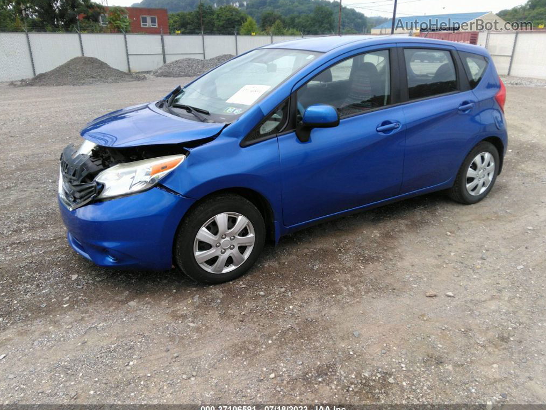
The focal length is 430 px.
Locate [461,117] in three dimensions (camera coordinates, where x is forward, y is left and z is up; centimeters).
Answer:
(441, -195, 91)

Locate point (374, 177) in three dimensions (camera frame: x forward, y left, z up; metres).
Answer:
(3.93, -0.93, 0.25)

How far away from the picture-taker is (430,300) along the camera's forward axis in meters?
3.23

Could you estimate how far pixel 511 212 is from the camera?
15.8 ft

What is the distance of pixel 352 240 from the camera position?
4167mm

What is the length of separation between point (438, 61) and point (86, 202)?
11.8ft

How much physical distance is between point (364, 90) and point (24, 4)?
45194 mm

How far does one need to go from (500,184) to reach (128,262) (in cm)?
484

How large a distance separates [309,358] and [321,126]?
1722mm

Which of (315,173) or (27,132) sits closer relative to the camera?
(315,173)

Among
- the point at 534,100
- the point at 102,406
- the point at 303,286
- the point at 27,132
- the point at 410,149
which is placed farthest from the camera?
the point at 534,100

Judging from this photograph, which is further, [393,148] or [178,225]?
[393,148]

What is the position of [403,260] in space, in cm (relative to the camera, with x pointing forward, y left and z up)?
(381, -116, -49)

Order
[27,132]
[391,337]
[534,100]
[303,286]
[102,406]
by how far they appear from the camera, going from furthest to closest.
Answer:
[534,100], [27,132], [303,286], [391,337], [102,406]

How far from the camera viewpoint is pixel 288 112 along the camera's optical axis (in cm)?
341

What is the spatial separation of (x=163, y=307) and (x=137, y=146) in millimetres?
1171

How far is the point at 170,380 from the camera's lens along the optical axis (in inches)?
98.3

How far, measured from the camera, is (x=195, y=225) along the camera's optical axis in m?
3.10

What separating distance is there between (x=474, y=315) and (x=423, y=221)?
1.65m

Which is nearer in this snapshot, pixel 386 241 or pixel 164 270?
pixel 164 270

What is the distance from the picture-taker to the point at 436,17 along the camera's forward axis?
218 ft

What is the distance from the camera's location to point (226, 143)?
10.4ft

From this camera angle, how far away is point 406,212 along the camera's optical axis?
4814 millimetres
